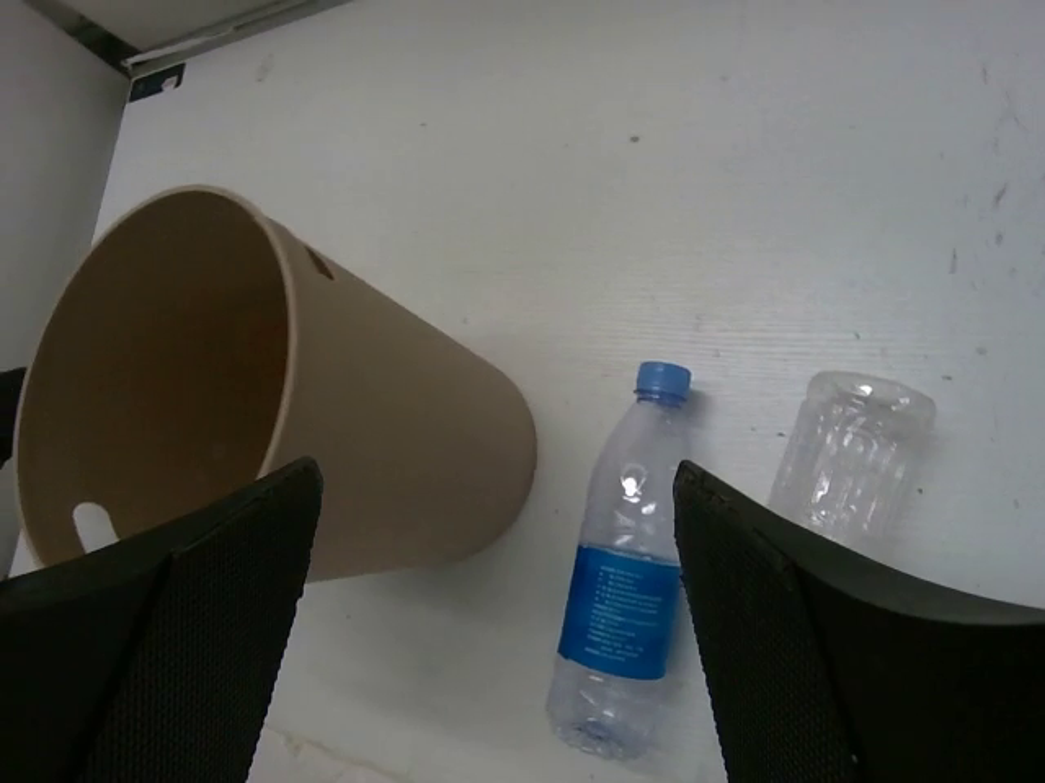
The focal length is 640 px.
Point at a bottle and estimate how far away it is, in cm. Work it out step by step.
Position in the image: (611, 664)
Edges: (594, 752), (669, 364)
Size in pixels = sqrt((669 - 594)^2 + (752 - 364)^2) = 395 px
Actual size: about 23.1 cm
Depth = focal length * actual size / size in pixels = 640 * 23.1 / 395 = 37.4 cm
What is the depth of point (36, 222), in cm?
81.2
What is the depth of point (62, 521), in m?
0.313
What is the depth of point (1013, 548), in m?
0.323
